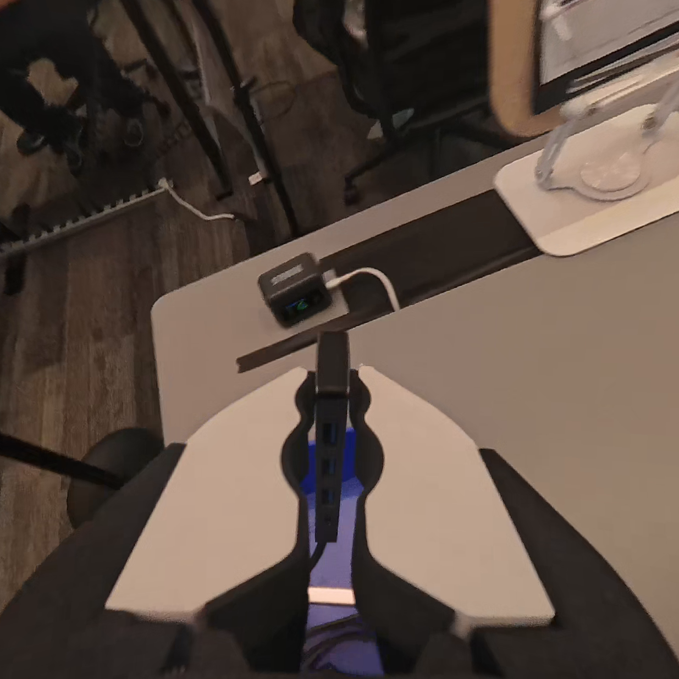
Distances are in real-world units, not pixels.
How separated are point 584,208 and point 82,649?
62.8 centimetres

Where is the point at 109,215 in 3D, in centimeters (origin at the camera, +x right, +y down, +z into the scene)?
(-102.0, -51.0, 206.5)

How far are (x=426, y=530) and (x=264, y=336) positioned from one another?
1.723ft

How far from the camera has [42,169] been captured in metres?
2.490

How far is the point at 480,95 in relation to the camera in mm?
1360

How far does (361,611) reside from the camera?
71 millimetres

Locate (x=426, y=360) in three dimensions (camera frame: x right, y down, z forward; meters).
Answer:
(0.099, 0.032, 0.507)

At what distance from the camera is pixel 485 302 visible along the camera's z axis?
0.527 m

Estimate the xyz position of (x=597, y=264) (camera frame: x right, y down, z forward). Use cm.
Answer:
(28.9, -7.5, 51.7)

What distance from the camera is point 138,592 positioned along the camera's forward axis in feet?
0.195

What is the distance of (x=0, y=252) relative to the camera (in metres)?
2.106

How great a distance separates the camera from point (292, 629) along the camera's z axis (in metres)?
0.363

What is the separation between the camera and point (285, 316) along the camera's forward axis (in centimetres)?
56.3

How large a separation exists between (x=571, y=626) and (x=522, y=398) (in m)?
0.430

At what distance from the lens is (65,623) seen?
0.055 m
